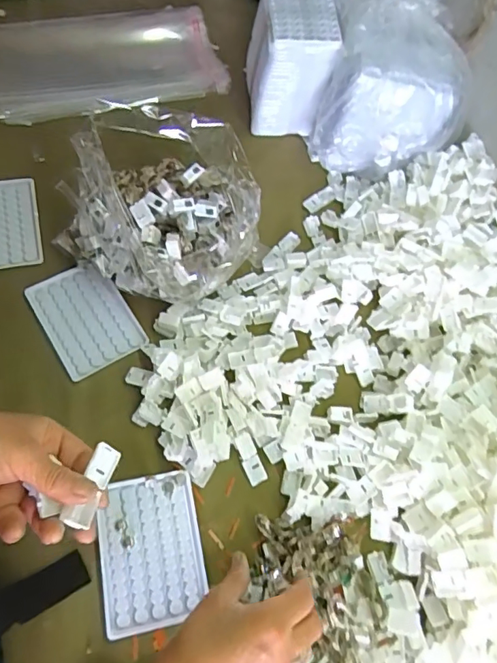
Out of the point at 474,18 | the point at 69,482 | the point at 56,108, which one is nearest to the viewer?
the point at 69,482

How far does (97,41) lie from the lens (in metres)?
0.705

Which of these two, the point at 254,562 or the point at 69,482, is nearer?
the point at 69,482

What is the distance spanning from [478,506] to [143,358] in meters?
0.370

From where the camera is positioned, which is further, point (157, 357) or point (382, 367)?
point (382, 367)

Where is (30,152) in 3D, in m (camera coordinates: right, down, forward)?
(-0.291, -0.240, 0.650)

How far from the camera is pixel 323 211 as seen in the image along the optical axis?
26.94 inches

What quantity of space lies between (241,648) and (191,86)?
697 millimetres

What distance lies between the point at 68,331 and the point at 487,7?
0.613 metres

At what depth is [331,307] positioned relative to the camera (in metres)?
0.618

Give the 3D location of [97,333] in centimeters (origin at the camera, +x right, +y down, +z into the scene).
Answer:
(-17.3, 0.2, 57.0)

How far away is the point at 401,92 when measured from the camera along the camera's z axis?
1.955 feet

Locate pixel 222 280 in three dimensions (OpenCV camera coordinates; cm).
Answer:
(-3.1, -6.0, 58.6)

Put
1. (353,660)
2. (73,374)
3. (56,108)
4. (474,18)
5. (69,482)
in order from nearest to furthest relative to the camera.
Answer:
(69,482), (353,660), (73,374), (474,18), (56,108)

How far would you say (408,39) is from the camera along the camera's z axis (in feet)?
1.955

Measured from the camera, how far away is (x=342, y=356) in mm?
596

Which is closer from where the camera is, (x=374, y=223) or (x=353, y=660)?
(x=353, y=660)

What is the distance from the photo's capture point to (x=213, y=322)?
578 mm

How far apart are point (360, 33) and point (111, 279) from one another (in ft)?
1.364

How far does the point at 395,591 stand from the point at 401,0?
25.58 inches

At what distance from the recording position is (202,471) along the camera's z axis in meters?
0.527

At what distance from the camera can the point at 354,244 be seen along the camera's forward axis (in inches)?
25.63

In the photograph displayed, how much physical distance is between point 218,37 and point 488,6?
39.0 cm
